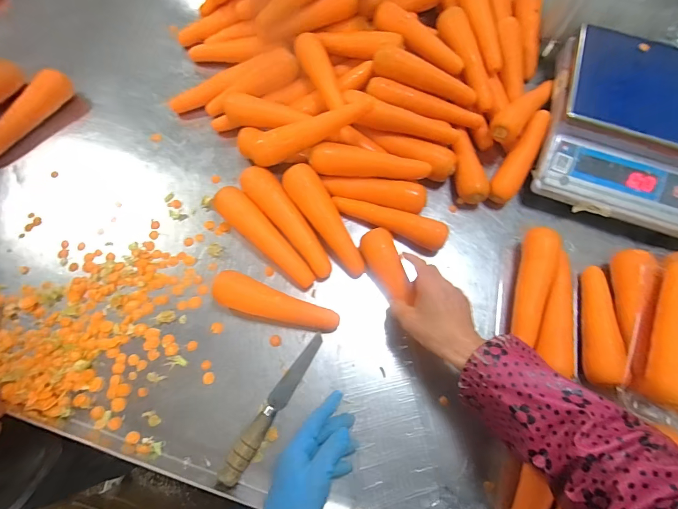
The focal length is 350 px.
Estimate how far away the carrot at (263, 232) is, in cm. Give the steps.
Edge pixels: (218, 191), (312, 285)
Actual size across the view ≈ 20.0 cm
Size in pixels = √((312 - 218)² + (285 - 191)²) = 133 px
Distance from the camera = focal length × actual size / size in pixels = 350 × 20.0 / 133 = 52.6 cm
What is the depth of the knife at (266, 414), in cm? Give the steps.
Edge pixels: (317, 333), (221, 489)
Actual size across the view ≈ 23.5 cm
Size in pixels = √((317 - 221)² + (489 - 333)²) = 183 px
Distance from the camera = focal length × actual size / size in pixels = 350 × 23.5 / 183 = 44.9 cm
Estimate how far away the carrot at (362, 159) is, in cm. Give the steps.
Edge pixels: (308, 158), (431, 167)
Actual size across the view ≈ 19.3 cm
Size in pixels = √((431 - 308)² + (167 - 158)²) = 123 px
Distance from the camera = focal length × actual size / size in pixels = 350 × 19.3 / 123 = 54.9 cm
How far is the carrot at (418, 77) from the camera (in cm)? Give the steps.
Edge pixels: (373, 57), (476, 95)
Actual size across the view ≈ 18.5 cm
Size in pixels = √((476 - 373)² + (95 - 57)²) = 110 px
Distance from the camera = focal length × actual size / size in pixels = 350 × 18.5 / 110 = 58.9 cm
